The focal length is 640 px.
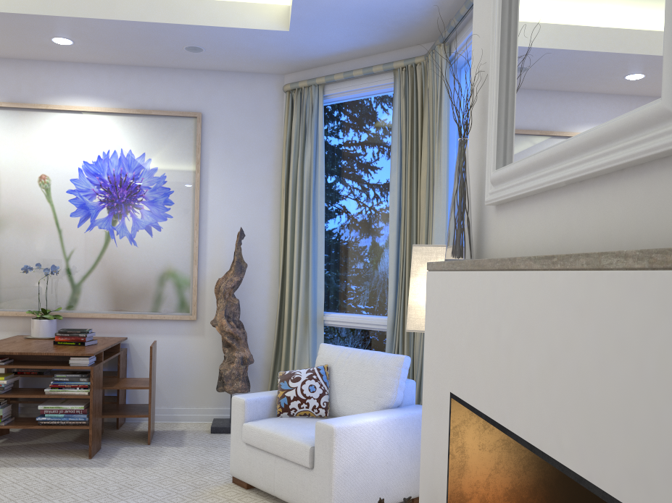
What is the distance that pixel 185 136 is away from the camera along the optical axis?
14.9 feet

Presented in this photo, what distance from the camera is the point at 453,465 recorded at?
5.57ft

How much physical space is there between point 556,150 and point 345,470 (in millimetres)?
1835

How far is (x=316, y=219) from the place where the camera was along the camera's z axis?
436 cm

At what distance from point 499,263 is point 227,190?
342 cm

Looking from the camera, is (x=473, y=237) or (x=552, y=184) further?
(x=473, y=237)

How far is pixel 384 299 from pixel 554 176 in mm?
2871

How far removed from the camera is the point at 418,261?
234cm

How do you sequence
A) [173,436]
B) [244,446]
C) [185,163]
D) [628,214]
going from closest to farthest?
[628,214] → [244,446] → [173,436] → [185,163]

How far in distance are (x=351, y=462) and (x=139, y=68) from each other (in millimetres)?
3197

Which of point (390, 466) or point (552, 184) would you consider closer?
point (552, 184)

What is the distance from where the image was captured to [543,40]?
1445 millimetres

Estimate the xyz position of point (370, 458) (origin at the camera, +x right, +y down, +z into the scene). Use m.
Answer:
(0.15, 0.91, 2.78)

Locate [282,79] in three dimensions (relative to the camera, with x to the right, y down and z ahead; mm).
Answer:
(-384, -1228, 4653)

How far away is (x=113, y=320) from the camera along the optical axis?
4464 mm

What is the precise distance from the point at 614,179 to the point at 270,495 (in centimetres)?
246

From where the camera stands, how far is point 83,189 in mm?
4461

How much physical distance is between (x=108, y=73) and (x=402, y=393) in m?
3.08

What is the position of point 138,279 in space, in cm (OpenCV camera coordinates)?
(-138, 19, 448)

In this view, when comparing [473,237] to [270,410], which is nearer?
[473,237]

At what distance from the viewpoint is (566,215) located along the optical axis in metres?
1.31

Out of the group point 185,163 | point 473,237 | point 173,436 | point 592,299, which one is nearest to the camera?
point 592,299

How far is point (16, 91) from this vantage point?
4.44 m
